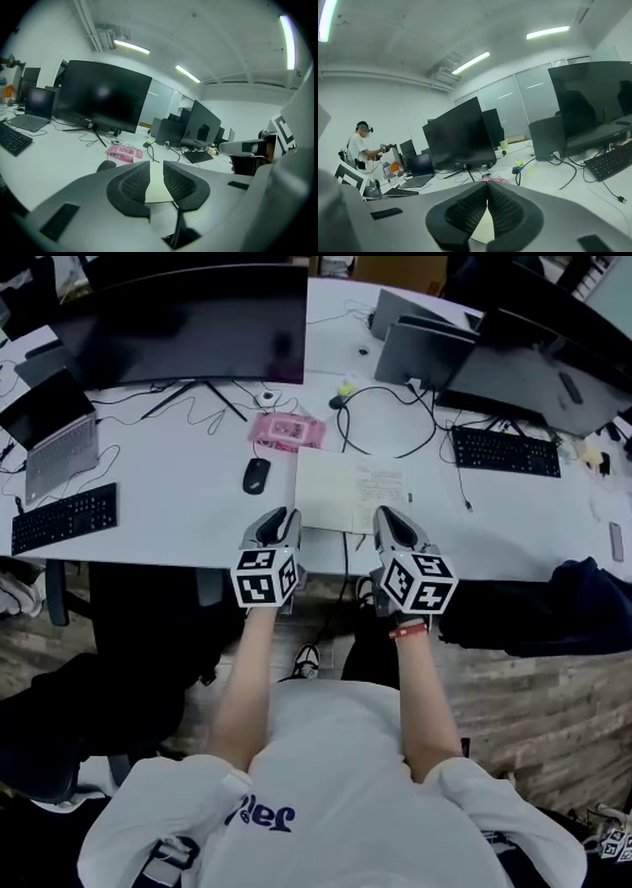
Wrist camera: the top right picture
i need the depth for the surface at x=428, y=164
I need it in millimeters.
Approx. 914 millimeters
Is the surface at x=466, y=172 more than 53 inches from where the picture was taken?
No
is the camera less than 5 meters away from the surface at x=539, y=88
Yes
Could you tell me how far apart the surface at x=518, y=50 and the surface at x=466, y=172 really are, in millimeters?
Approx. 3831 millimeters
